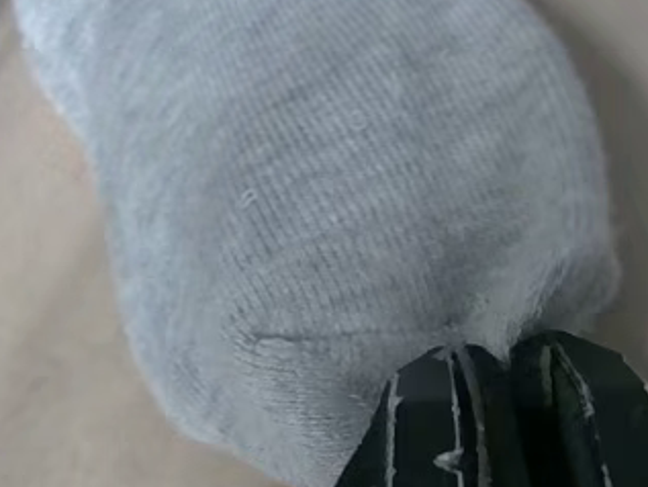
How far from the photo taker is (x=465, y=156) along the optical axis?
104mm

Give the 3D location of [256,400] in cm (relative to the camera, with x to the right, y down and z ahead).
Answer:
(-0.9, 2.1, 10.6)

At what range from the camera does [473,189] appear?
0.335 feet

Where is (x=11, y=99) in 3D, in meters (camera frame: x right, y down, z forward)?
(-0.075, -0.035, 0.206)

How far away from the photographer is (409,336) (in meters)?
0.097

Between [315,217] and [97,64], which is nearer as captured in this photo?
[315,217]

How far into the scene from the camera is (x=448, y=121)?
10.7cm

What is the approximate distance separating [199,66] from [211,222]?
0.031 metres

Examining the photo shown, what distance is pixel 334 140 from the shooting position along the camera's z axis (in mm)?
109

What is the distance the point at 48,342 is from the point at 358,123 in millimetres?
80

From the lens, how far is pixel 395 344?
9.7 centimetres

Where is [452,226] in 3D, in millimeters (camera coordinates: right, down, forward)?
(16, -2, 100)

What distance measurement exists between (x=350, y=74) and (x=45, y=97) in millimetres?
107

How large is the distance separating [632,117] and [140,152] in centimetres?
7.9

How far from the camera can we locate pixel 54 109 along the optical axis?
0.630 ft

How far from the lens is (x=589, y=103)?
10.7 centimetres

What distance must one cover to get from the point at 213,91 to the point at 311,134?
0.023m

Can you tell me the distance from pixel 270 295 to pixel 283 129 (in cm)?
2.4

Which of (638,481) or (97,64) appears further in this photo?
(97,64)

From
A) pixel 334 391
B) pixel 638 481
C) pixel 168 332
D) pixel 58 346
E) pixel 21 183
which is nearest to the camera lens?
pixel 638 481

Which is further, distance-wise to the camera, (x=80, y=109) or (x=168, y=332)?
(x=80, y=109)

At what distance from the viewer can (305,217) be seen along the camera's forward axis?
10.5 cm

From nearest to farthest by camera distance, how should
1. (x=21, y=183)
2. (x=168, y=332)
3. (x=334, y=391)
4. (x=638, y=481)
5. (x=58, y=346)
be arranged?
(x=638, y=481) → (x=334, y=391) → (x=168, y=332) → (x=58, y=346) → (x=21, y=183)
